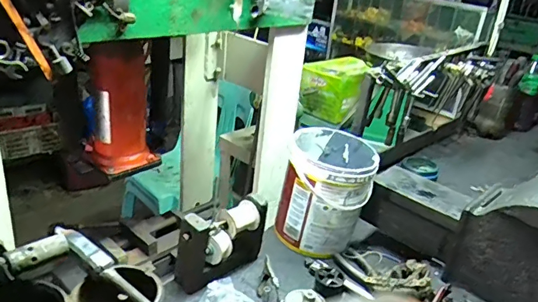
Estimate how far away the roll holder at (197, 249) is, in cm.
80.2
